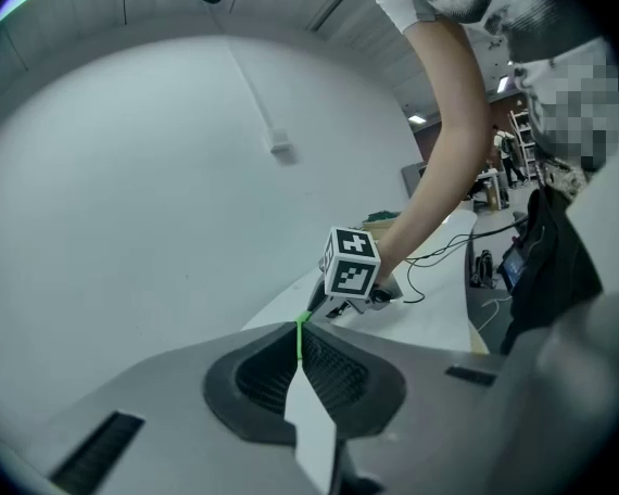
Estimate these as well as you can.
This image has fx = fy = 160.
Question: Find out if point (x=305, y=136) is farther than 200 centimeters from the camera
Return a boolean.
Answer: false

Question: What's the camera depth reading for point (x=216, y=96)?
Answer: Around 46.6 centimeters.

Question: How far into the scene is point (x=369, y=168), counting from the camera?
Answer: Estimated at 99.5 centimeters.

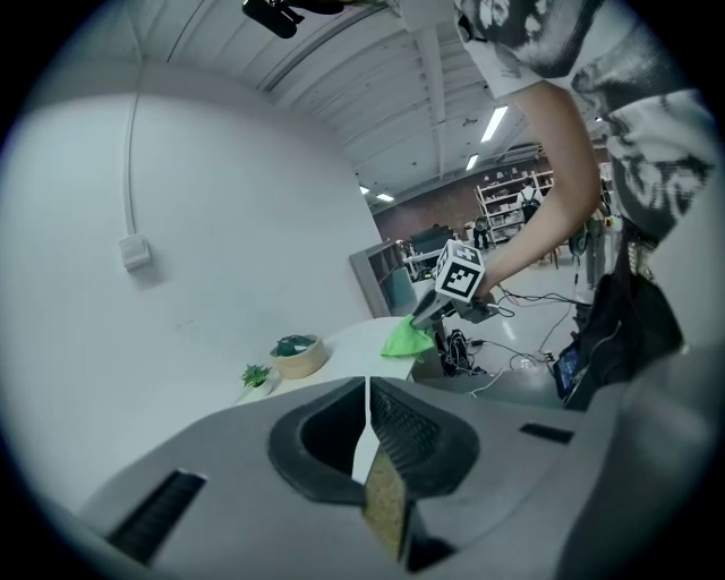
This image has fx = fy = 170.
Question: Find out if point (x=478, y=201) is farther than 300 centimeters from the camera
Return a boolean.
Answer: true

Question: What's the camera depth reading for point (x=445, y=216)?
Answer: Around 429.4 centimeters.

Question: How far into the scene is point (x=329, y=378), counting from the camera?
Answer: Estimated at 45.3 centimeters.

